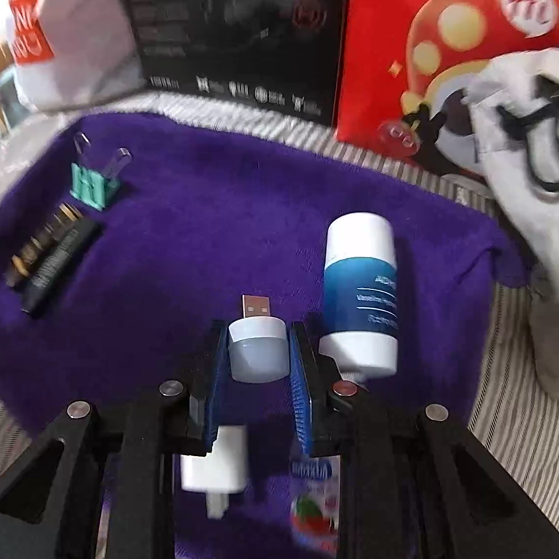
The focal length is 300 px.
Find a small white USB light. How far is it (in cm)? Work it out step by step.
Location: (256, 346)
Edges: (229, 340), (287, 338)
Span in the image = √((287 - 229)² + (340 - 338)²) = 58 px
Physical span ≈ 2.2 cm
Distance from the camera = focal length · physical span / span in the image = 300 · 2.2 / 58 = 11.4 cm
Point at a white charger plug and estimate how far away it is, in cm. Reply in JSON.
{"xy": [212, 469], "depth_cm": 9.7}
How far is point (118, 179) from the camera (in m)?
0.211
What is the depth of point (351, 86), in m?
0.187
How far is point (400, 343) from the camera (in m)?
0.141
